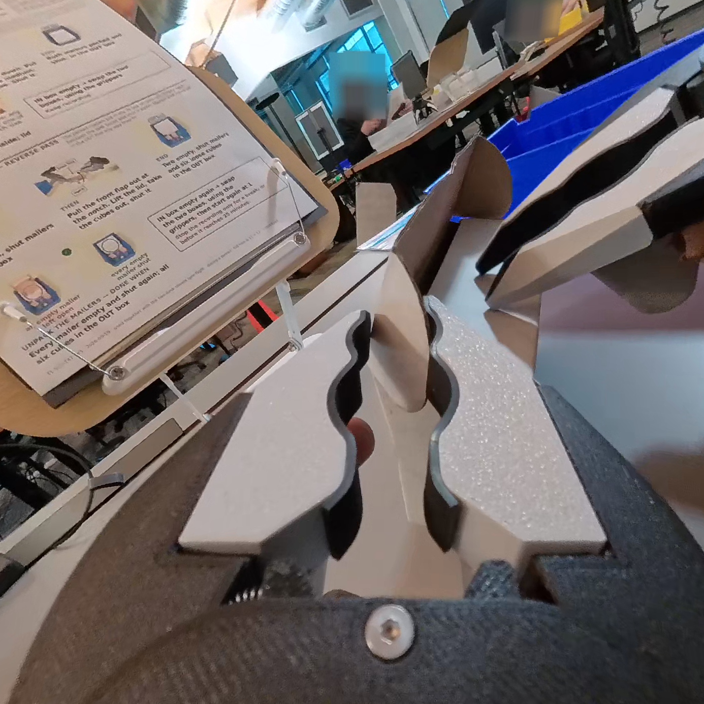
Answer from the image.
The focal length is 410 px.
Tell which is farther away: pixel (172, 333) or pixel (178, 508).
Answer:
Pixel (172, 333).
What's the distance from my viewpoint to pixel (218, 240)? Give it in inches. Round it.
Answer:
15 inches.
How far back from the lens is pixel (491, 645)? Give it in inches. Round it.
Answer:
2 inches.
Could you estimate how far pixel (561, 235) is from the camera? Give it in inches. Round it.
Answer:
6 inches.
